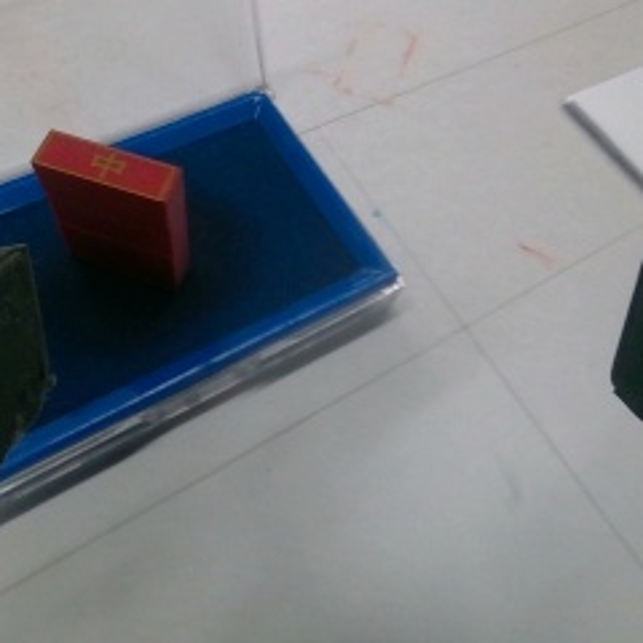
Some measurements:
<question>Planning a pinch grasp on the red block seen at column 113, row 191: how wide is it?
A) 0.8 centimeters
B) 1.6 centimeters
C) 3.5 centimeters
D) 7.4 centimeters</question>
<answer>C)</answer>
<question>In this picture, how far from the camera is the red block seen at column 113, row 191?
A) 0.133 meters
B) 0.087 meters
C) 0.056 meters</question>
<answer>A)</answer>
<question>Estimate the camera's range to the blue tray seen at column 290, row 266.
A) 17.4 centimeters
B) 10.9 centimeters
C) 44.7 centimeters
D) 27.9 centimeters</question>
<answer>A)</answer>
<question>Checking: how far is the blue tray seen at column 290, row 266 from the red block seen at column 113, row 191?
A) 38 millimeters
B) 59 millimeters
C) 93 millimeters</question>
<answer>B)</answer>
